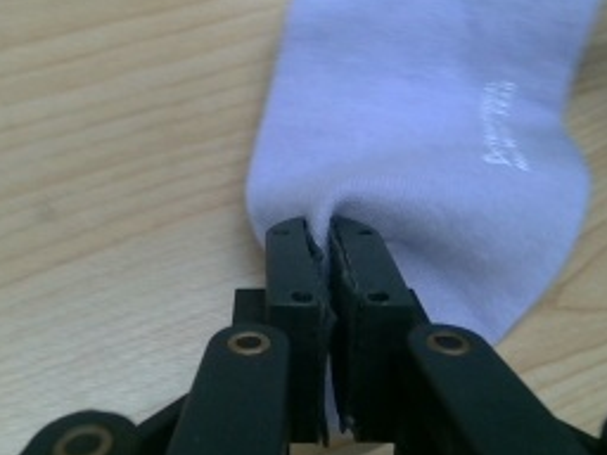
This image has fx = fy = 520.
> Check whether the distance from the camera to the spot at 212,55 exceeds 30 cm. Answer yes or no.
no
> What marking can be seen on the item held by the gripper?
It has small white lettering that is too blurry to read.
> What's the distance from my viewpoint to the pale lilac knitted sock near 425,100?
14.8 cm
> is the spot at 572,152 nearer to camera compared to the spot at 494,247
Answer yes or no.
no
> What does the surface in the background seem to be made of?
It seems to be made of light wood or a wood-look material.
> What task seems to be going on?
Gripping a piece of fabric
